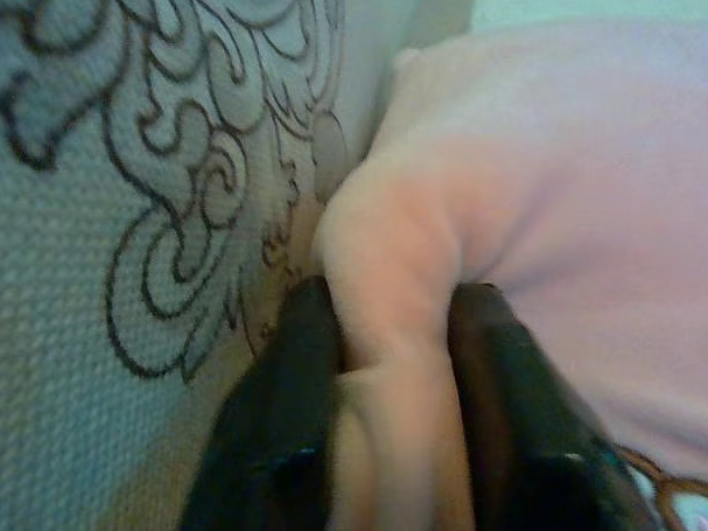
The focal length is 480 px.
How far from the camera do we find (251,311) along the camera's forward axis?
98 millimetres

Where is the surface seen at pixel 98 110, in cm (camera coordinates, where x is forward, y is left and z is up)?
(6.6, 3.5, 2.2)

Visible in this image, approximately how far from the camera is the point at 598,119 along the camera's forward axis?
0.104 metres

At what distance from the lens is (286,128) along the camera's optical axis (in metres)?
0.104

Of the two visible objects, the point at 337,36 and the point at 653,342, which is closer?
the point at 653,342

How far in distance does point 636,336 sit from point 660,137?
0.044 m

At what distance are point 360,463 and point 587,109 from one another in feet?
0.295

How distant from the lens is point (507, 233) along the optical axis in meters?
0.093

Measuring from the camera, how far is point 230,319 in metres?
0.093

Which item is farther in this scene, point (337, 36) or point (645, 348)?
point (337, 36)

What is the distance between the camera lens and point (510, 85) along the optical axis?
0.369 ft

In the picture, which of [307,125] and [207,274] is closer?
[207,274]

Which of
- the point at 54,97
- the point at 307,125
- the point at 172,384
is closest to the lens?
the point at 54,97

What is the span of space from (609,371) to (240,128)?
0.085 m

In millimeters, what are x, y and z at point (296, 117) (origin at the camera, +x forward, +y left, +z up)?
(108, 13, 34)

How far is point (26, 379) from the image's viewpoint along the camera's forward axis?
6.2 cm

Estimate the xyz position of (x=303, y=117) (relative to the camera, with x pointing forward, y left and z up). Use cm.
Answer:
(11.1, 1.2, 3.4)

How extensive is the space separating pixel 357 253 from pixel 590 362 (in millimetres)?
54

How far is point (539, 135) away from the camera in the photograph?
0.100 m

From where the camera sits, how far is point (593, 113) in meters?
0.105

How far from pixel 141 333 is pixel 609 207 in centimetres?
9.2

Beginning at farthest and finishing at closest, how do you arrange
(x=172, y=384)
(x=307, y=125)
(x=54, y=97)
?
(x=307, y=125) > (x=172, y=384) > (x=54, y=97)
